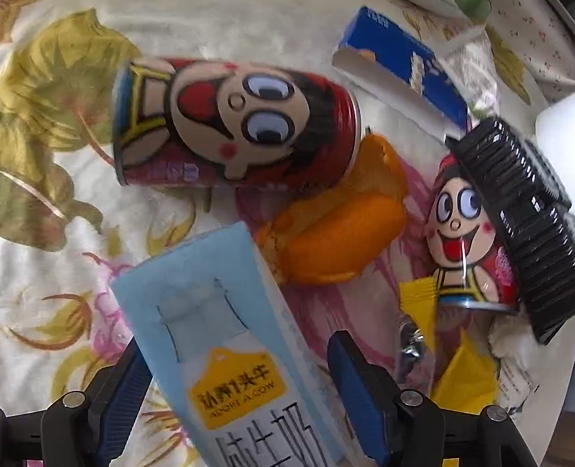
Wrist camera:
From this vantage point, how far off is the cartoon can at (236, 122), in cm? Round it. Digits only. 9
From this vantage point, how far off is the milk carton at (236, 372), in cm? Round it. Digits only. 8
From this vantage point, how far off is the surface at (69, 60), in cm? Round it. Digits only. 12
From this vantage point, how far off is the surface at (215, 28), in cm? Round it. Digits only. 15
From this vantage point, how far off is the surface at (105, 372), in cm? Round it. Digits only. 8
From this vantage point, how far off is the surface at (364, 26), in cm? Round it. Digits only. 16
